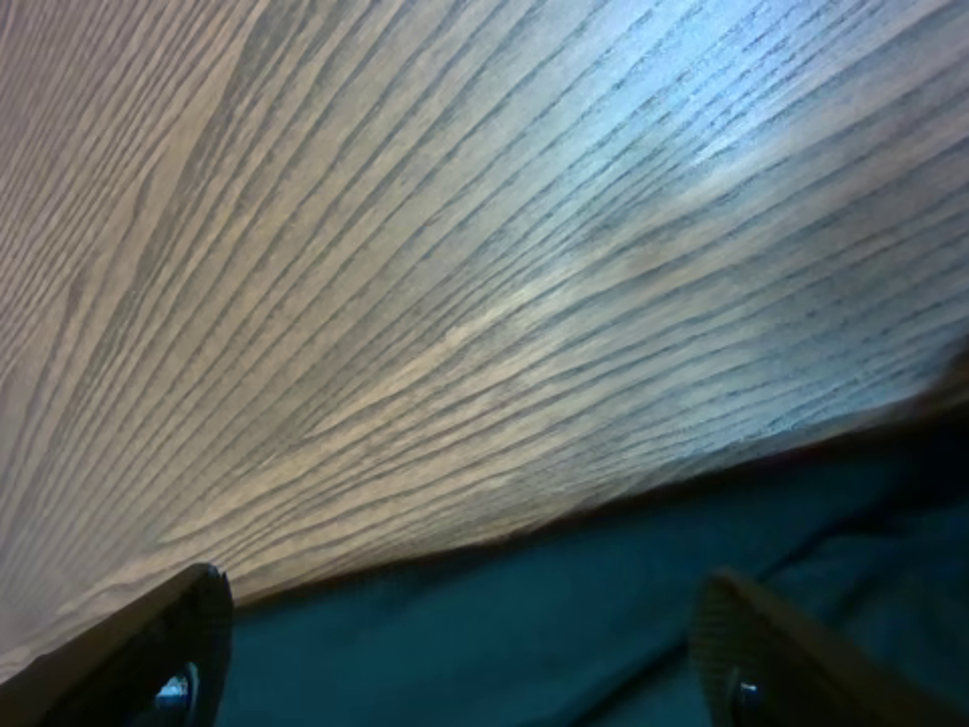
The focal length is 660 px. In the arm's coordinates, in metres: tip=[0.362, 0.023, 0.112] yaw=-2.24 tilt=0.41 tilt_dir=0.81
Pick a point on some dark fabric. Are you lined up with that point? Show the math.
Dark fabric: pixel (931, 534)
Going straight down, the gripper lands at: (623, 336)
Offset right in the picture ≈ 0.088 m
Offset up in the picture ≈ -0.041 m
Picture right, in the arm's axes = (cos(yaw), sin(yaw)) = (cos(-2.24), sin(-2.24)) = (-0.620, -0.784)
Picture up, in the arm's axes = (-sin(yaw), cos(yaw)) = (0.784, -0.620)
Move = offset right × picture right + offset up × picture up = 0.088 × (-0.620, -0.784) + (-0.041) × (0.784, -0.620) = (-0.087, -0.044) m
Goal = tip + move = (0.362, 0.023) + (-0.087, -0.044) = (0.275, -0.021) m
Length of the move = √((-0.087)² + (-0.044)²) = 0.097 m
Lined up (within 0.02 m)? 0.097 ≥ 0.02, so no
